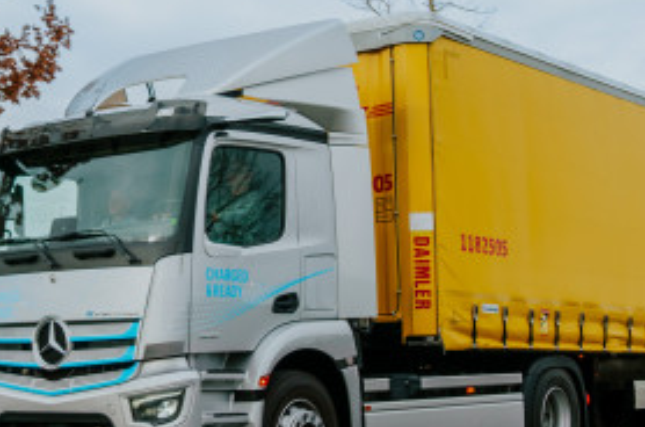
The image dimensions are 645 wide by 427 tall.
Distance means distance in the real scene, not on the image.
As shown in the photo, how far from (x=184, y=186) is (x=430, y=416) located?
11.4 feet

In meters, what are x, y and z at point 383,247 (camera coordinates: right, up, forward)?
(0.55, -0.30, 11.18)

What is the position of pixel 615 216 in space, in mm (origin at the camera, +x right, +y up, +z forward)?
(3270, -33, 13992)

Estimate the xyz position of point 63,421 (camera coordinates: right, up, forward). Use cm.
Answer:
(-194, -156, 930)

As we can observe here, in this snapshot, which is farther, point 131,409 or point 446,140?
point 446,140

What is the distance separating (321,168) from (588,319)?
435 cm

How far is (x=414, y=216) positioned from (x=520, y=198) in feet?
5.45

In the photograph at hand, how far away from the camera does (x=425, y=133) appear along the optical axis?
1117 cm

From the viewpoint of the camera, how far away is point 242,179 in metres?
9.62

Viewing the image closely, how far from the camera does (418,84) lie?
11.2 m

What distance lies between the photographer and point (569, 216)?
13093 millimetres

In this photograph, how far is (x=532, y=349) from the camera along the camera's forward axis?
12.5 metres

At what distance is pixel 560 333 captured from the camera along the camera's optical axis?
12797 mm

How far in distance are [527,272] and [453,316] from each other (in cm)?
151

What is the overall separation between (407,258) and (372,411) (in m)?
1.41

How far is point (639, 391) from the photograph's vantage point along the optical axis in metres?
14.8

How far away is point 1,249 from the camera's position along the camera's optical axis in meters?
9.91

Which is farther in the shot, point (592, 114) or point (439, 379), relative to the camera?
point (592, 114)

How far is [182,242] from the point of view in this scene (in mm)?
9039

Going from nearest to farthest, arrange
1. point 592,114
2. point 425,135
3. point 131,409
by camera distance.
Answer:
point 131,409 < point 425,135 < point 592,114

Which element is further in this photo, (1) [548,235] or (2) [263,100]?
(1) [548,235]

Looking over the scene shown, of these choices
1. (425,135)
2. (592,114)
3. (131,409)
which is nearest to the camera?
(131,409)

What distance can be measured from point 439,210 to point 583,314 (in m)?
2.94
